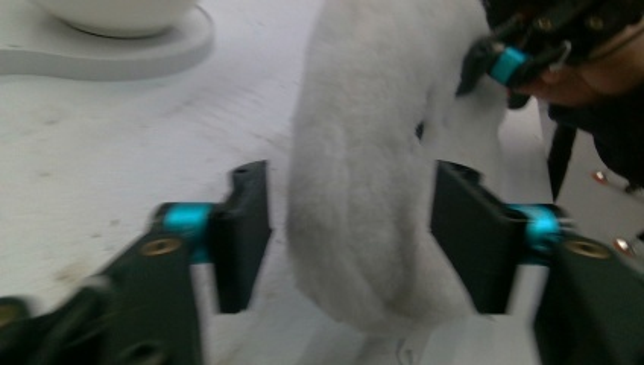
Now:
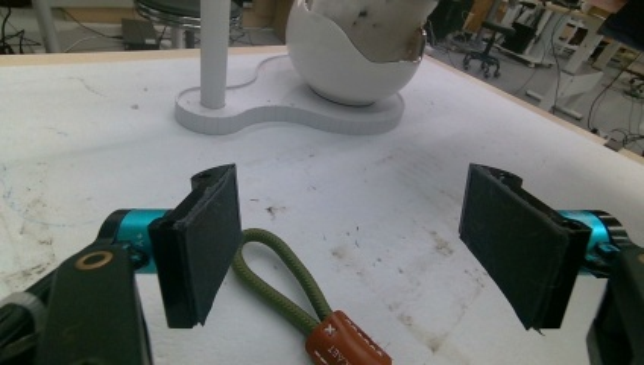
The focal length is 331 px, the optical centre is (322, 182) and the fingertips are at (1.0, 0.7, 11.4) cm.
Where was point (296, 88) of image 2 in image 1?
[36, 22]
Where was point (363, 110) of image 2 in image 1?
[152, 41]
